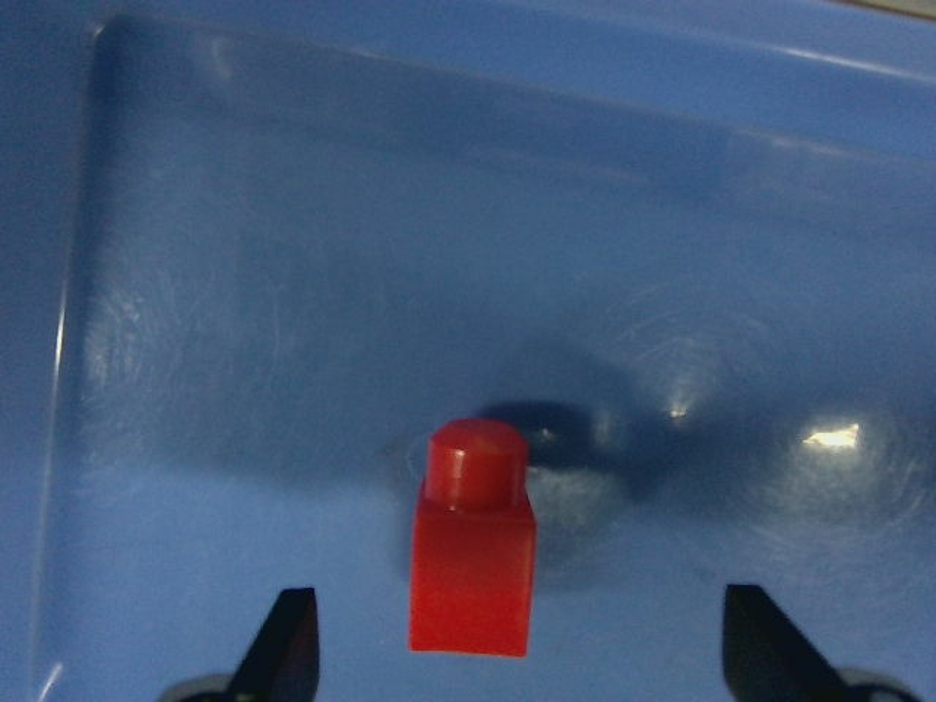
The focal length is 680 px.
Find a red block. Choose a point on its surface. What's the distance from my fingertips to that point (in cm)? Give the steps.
Where the fingertips would meet: pixel (524, 596), depth ≈ 16.0 cm
Red block: pixel (476, 525), depth ≈ 16.7 cm
Forward = object depth − fingertip depth = 16.7 − 16.0 = 0.7 cm
Right of the fingertips ≈ -1.1 cm
Down from the fingertips ≈ -1.5 cm
Distance = √(forward² + right² + down²) = √(0.7² + (-1.1)² + (-1.5)²) = 2.0 cm
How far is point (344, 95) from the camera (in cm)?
18.4
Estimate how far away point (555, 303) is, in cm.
19.3
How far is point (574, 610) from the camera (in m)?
0.207
